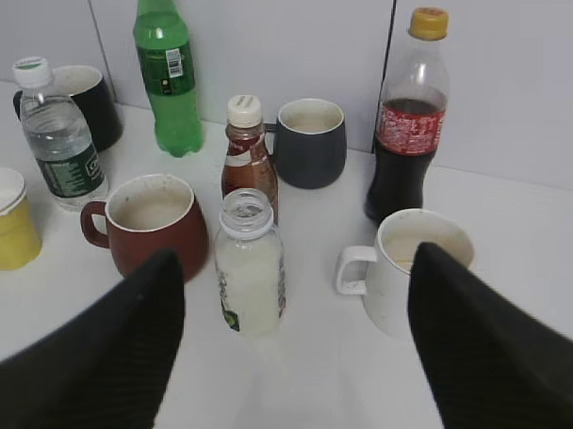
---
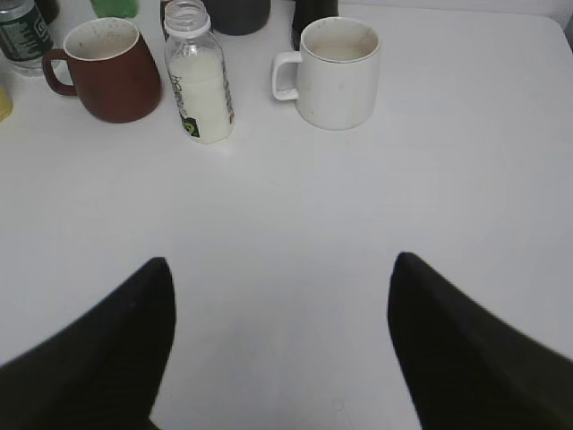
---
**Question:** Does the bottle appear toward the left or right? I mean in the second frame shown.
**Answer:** Left.

